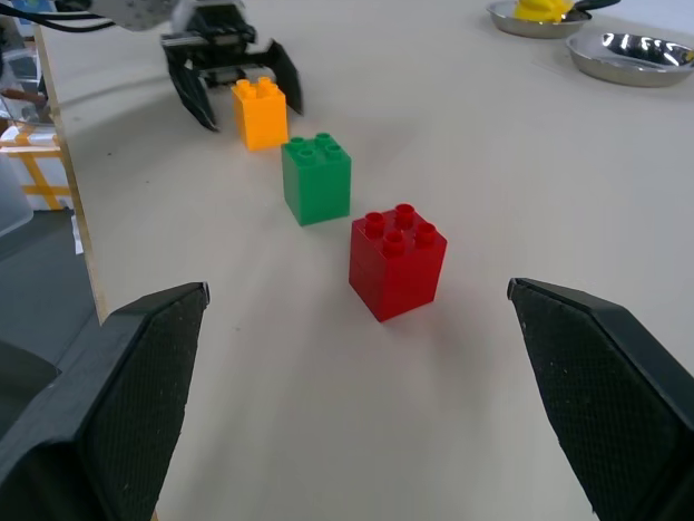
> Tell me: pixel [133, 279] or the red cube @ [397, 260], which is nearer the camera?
The red cube @ [397, 260].
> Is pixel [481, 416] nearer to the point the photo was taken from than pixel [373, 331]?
Yes.
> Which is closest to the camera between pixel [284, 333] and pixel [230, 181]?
Pixel [284, 333].
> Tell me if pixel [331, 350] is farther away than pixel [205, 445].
Yes.
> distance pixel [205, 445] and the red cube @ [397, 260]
100 millimetres.
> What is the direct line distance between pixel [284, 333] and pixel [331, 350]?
23 millimetres.
